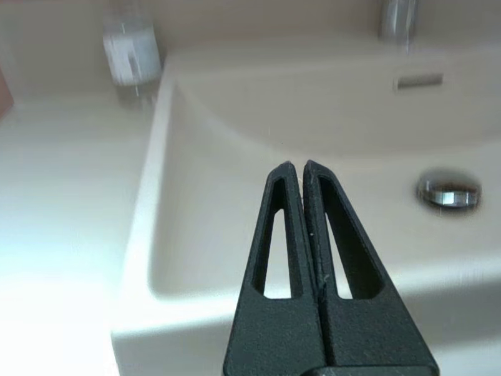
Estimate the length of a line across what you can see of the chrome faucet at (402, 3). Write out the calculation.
True span ≈ 4.2 cm
Edge pixels: (383, 1), (416, 5)
Span in the image = √((416 − 383)² + (5 − 1)²) = 33 px
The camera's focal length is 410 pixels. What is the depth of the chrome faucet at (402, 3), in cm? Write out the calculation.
Depth = focal length × true span ÷ span in the image = 410 × 4.2 ÷ 33 = 52.2 cm
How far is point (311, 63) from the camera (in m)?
0.495
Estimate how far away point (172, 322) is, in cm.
20.0
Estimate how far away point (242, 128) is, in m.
0.500
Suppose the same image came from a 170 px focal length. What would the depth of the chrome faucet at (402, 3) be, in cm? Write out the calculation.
Depth = focal length × true span ÷ span in the image = 170 × 4.2 ÷ 33 = 21.6 cm
